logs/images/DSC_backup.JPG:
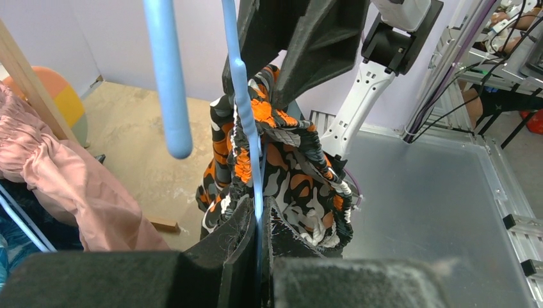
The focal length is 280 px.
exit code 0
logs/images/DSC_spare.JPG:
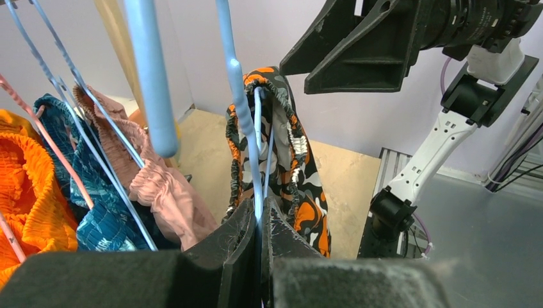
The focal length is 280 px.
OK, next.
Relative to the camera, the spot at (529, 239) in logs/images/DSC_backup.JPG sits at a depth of 65.0 centimeters.
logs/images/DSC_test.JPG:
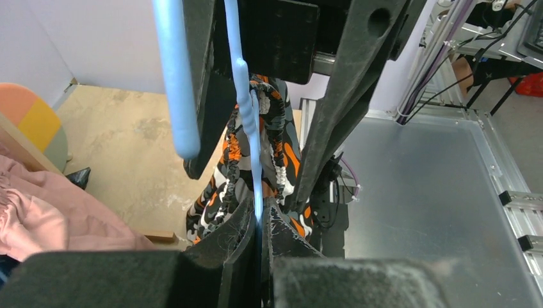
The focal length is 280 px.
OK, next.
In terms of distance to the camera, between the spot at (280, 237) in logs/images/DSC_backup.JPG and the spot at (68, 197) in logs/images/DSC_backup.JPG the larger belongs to the spot at (68, 197) in logs/images/DSC_backup.JPG.
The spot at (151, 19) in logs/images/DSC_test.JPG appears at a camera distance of 70.9 centimeters.
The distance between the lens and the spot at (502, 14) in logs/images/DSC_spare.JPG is 26.0 centimeters.
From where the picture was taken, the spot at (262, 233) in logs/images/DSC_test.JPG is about 9.6 centimeters away.
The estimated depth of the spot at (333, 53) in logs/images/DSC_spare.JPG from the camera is 20.8 centimeters.
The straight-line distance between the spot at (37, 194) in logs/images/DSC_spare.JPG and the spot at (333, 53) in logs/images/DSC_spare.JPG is 37.1 centimeters.
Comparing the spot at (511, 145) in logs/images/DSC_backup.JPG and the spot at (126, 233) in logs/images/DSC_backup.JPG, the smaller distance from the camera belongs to the spot at (126, 233) in logs/images/DSC_backup.JPG.
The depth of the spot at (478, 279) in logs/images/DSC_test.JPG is 56.3 centimeters.
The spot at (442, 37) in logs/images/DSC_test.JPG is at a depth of 62.2 centimeters.
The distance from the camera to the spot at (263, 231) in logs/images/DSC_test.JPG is 9.7 centimeters.
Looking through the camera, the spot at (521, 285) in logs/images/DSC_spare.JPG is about 58.4 centimeters away.
